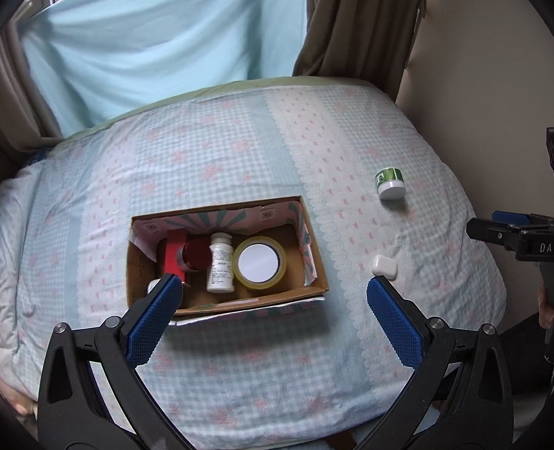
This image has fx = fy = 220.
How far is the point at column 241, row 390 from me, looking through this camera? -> 12.2 in
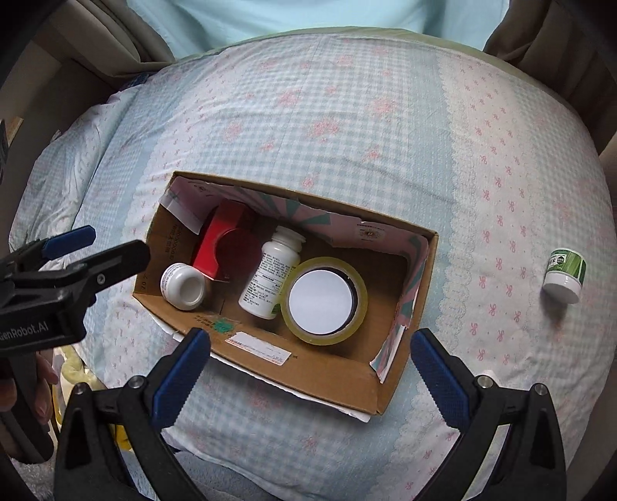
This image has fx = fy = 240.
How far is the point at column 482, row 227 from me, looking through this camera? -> 9.9 in
